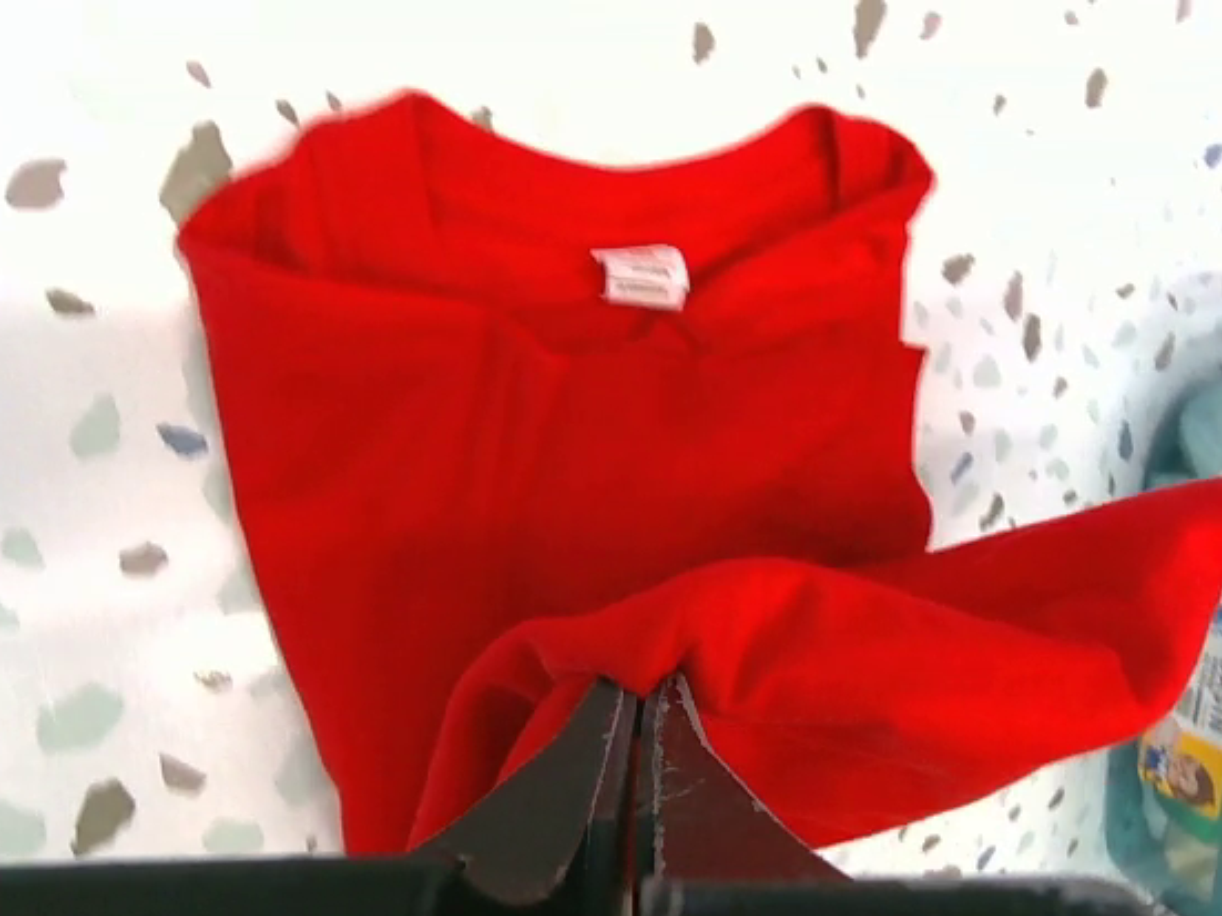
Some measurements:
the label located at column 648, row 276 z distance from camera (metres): 0.26
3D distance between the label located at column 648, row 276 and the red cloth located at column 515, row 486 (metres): 0.08
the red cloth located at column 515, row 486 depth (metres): 0.26
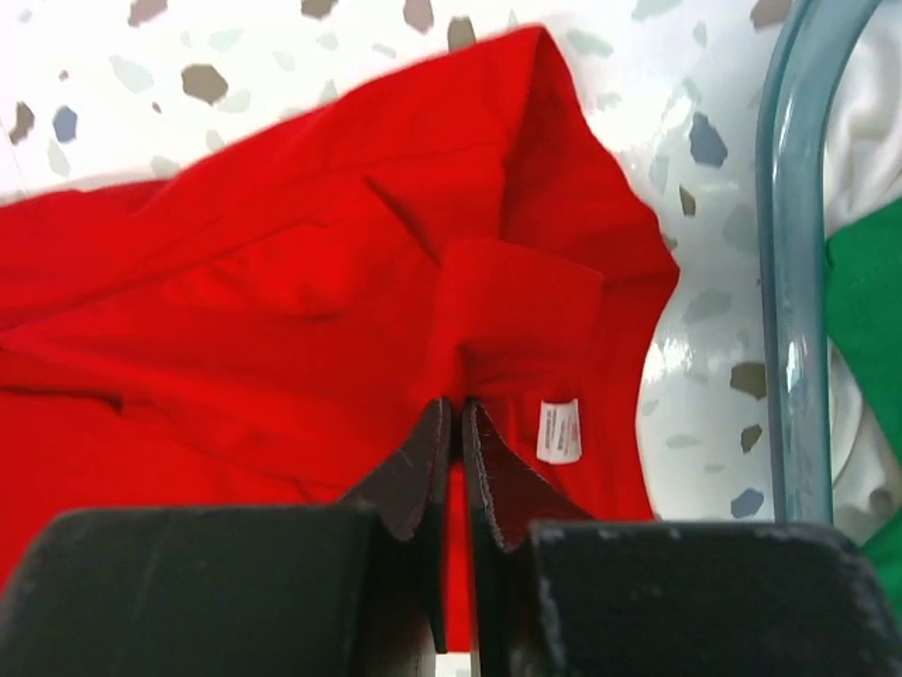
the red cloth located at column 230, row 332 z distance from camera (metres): 0.25
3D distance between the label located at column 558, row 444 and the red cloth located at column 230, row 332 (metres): 0.15
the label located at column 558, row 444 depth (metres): 0.24
